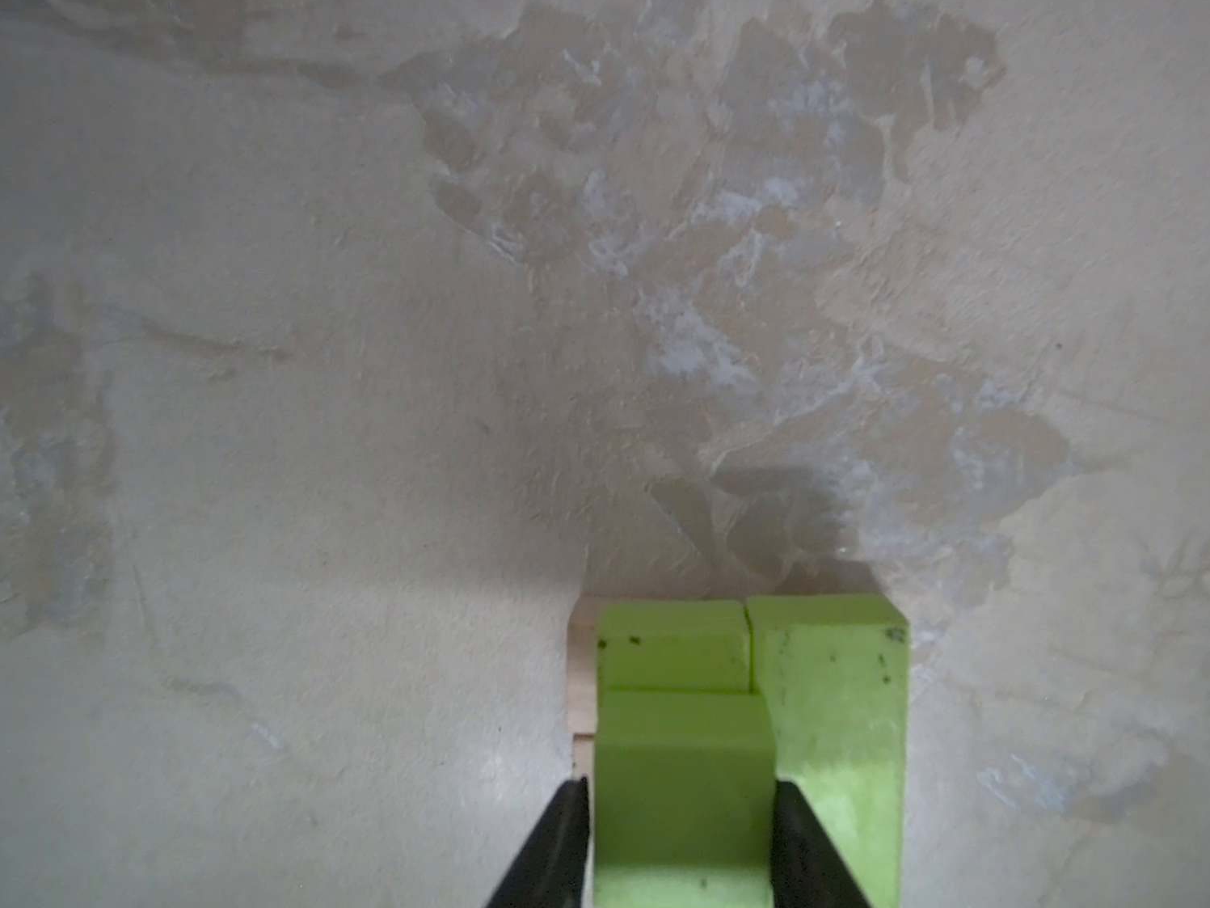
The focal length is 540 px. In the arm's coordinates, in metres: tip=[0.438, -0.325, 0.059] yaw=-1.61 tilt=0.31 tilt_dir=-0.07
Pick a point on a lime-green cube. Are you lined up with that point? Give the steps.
Lime-green cube: pixel (682, 823)
Going straight down, the gripper lands at: (675, 766)
Offset right in the image ≈ 0.001 m
Offset up in the image ≈ -0.006 m
Image right, in the arm's axes = (cos(yaw), sin(yaw)) = (cos(-1.61), sin(-1.61)) = (-0.039, -0.999)
Image up, in the arm's axes = (-sin(yaw), cos(yaw)) = (0.999, -0.039)
Move = offset right × image right + offset up × image up = 0.001 × (-0.039, -0.999) + (-0.006) × (0.999, -0.039) = (-0.006, -0.001) m
Goal = tip + move = (0.438, -0.325) + (-0.006, -0.001) = (0.432, -0.326) m
Distance to move = √((-0.006)² + (-0.001)²) = 0.006 m
Lined up (within 0.02 m)? 0.006 < 0.02, so yes
